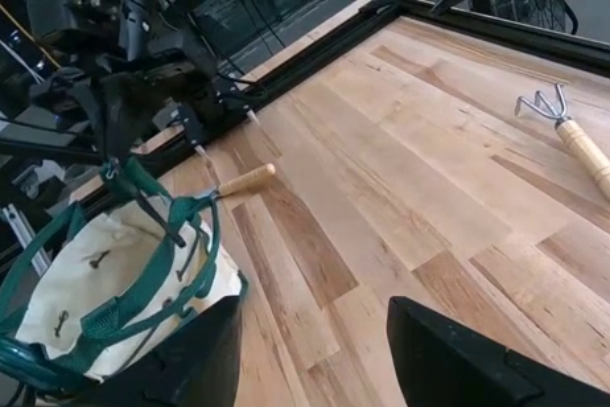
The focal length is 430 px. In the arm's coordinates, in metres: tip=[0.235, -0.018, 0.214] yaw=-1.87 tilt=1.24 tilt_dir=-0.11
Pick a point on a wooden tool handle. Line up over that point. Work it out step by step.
Wooden tool handle: pixel (609, 179)
Going straight down, the gripper lands: below the picture
Gap right in the picture ≈ 0.167 m
Gap up in the picture ≈ 0.209 m
Picture right, in the arm's axes = (cos(yaw), sin(yaw)) = (cos(-1.87), sin(-1.87)) = (-0.295, -0.956)
Picture up, in the arm's axes = (-sin(yaw), cos(yaw)) = (0.956, -0.295)
Move = gap right × picture right + gap up × picture up = 0.167 × (-0.295, -0.956) + 0.209 × (0.956, -0.295) = (0.151, -0.221) m
Target = tip + move = (0.235, -0.018) + (0.151, -0.221) = (0.386, -0.239) m
Distance to move = √(0.151² + (-0.221)²) = 0.268 m
Lined up already (within 0.02 m)? 0.268 ≥ 0.02, so no
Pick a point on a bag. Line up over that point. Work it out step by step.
Bag: pixel (102, 276)
Going straight down, the gripper lands: below the picture
Gap right in the picture ≈ -0.280 m
Gap up in the picture ≈ 0.222 m
Picture right, in the arm's axes = (cos(yaw), sin(yaw)) = (cos(-1.87), sin(-1.87)) = (-0.295, -0.956)
Picture up, in the arm's axes = (-sin(yaw), cos(yaw)) = (0.956, -0.295)
Move = gap right × picture right + gap up × picture up = -0.280 × (-0.295, -0.956) + 0.222 × (0.956, -0.295) = (0.295, 0.202) m
Target = tip + move = (0.235, -0.018) + (0.295, 0.202) = (0.530, 0.184) m
Distance to move = √(0.295² + 0.202²) = 0.358 m
Lined up already (within 0.02 m)? 0.358 ≥ 0.02, so no
